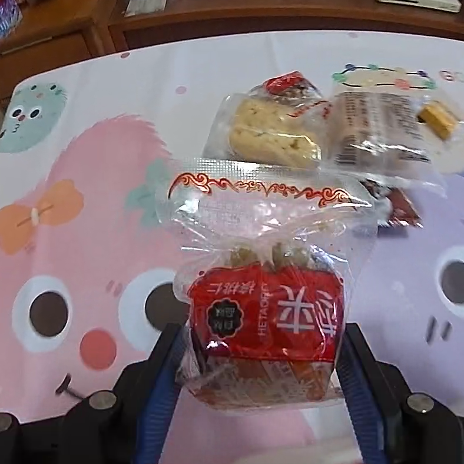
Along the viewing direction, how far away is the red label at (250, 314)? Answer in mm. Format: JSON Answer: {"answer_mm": 95}
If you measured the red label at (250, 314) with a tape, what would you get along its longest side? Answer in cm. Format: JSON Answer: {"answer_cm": 4.3}
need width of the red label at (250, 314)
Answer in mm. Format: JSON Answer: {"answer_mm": 26}
